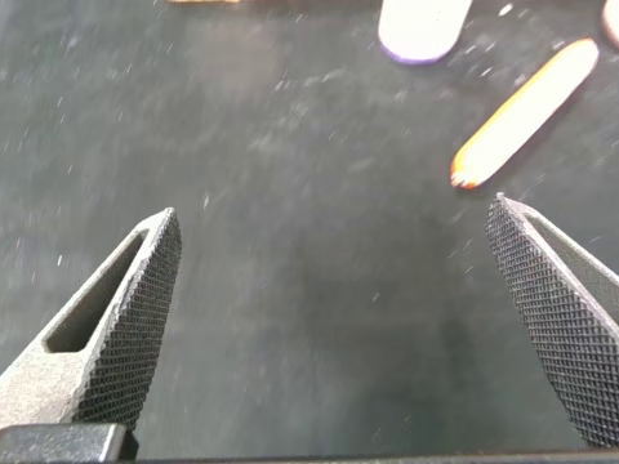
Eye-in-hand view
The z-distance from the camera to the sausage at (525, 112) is 0.297 m.
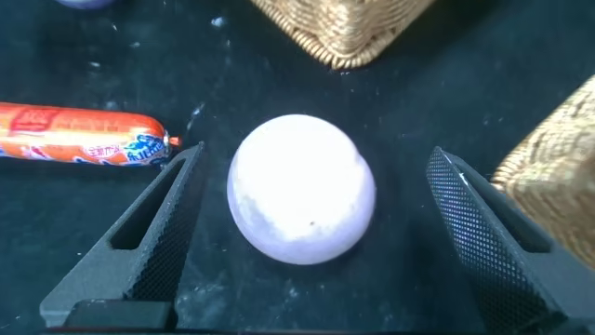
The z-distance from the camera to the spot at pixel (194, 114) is 0.176 m.
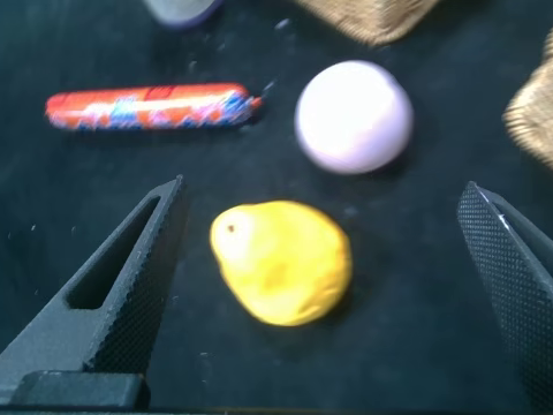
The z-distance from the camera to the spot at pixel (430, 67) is 0.256 m.
